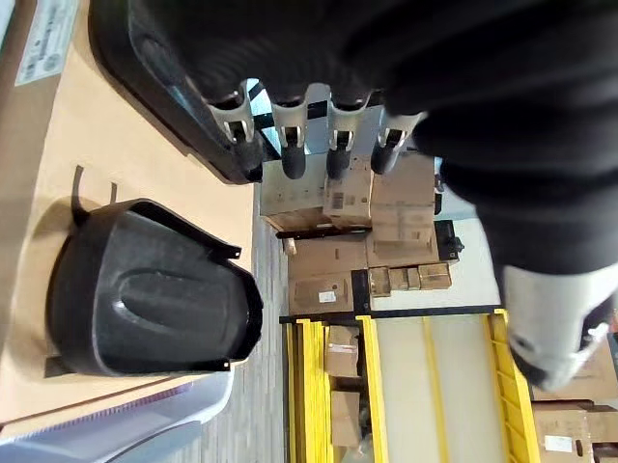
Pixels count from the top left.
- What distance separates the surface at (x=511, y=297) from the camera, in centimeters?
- roughly 9.9 cm
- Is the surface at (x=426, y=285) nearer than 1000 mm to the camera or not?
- no
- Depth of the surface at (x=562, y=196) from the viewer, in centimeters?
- roughly 6.5 cm
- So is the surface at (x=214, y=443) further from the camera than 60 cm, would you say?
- yes
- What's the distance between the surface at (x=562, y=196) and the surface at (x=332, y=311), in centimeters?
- roughly 178.7 cm
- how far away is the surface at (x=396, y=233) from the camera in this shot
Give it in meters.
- roughly 1.672 m
